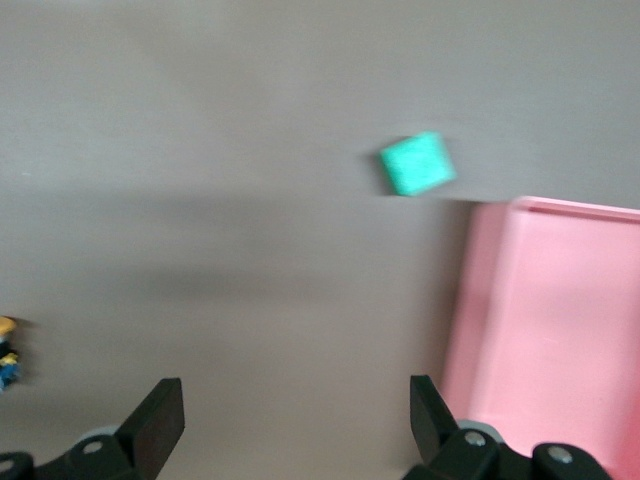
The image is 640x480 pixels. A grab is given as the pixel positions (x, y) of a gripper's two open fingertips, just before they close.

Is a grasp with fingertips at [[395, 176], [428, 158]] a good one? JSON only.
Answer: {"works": false, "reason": "too_narrow"}

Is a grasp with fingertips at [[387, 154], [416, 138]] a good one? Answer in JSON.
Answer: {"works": false, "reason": "too_narrow"}

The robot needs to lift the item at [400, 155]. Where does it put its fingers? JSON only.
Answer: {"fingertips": [[379, 179], [443, 151]]}

